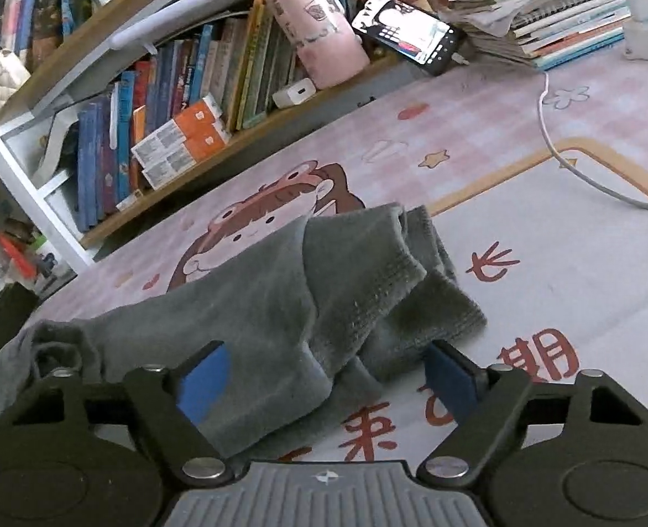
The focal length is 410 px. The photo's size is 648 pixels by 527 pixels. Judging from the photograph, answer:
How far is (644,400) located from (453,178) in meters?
0.20

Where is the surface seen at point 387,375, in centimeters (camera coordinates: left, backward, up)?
(-2.6, -16.4, -4.6)

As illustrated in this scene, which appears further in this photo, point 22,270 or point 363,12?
point 22,270

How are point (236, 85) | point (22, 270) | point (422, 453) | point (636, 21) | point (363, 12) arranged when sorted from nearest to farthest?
1. point (422, 453)
2. point (636, 21)
3. point (363, 12)
4. point (236, 85)
5. point (22, 270)

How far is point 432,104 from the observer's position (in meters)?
0.40

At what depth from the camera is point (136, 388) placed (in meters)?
0.08

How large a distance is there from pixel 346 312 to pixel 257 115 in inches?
20.45

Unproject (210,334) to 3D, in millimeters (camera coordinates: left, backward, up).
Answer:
(63, -223, -40)

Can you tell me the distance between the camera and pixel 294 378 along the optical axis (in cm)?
15.2

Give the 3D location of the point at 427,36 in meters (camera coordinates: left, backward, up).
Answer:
(-0.136, -0.471, 0.295)

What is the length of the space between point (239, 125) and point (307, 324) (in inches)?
20.03

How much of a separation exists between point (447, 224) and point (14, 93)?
685 millimetres

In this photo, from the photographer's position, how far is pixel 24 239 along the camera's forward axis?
2.680 feet

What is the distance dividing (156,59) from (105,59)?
22.1cm

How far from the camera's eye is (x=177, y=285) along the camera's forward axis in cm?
37.3

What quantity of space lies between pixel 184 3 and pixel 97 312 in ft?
1.31

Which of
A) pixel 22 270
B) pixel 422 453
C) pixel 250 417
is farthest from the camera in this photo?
pixel 22 270

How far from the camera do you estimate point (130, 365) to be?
0.821ft

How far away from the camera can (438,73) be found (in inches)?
18.60

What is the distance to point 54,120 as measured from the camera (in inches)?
21.69

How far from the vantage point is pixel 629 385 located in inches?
4.15

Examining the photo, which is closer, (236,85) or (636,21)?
(636,21)
